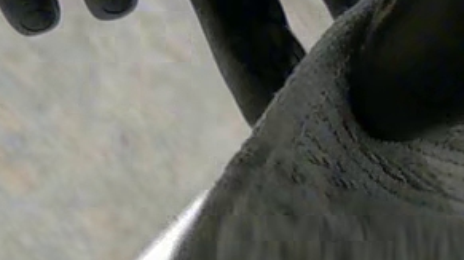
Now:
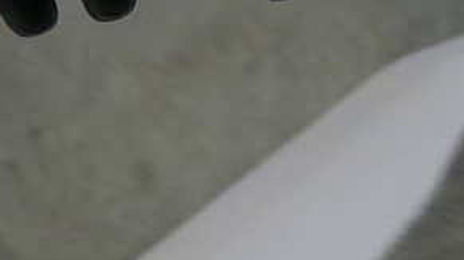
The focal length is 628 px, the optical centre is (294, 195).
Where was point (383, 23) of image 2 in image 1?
out of view
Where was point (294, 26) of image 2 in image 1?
out of view
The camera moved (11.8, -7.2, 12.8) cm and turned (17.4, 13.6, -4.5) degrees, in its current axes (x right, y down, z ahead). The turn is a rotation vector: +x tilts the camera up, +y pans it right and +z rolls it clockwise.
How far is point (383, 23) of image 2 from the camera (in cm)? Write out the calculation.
Match in image 1: out of view, so can't triangulate
Depth by eye ≈ 94.9 cm
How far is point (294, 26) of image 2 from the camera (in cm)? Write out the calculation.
Match in image 1: out of view, so can't triangulate
Depth by eye ≈ 83.8 cm
